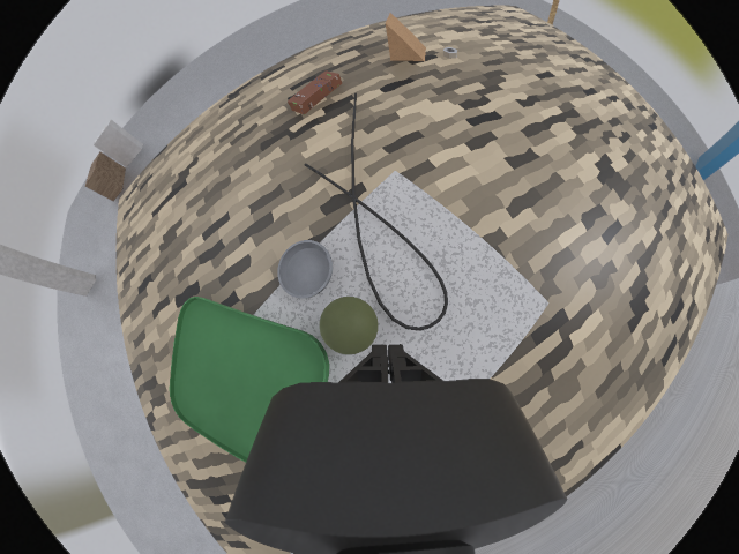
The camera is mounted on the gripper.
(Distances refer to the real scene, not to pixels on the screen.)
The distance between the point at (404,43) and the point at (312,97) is 7.8 inches.
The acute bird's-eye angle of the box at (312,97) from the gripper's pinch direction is 52 deg.
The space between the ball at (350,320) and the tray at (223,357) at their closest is 0.7 inches.
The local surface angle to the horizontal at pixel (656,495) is 90 deg.
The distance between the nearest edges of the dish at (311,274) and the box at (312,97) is 9.3 inches.
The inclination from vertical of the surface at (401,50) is 0 deg.
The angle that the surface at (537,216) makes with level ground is 0 deg.
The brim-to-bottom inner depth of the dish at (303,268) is 0.4 inches.
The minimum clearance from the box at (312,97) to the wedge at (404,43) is 4.4 inches.
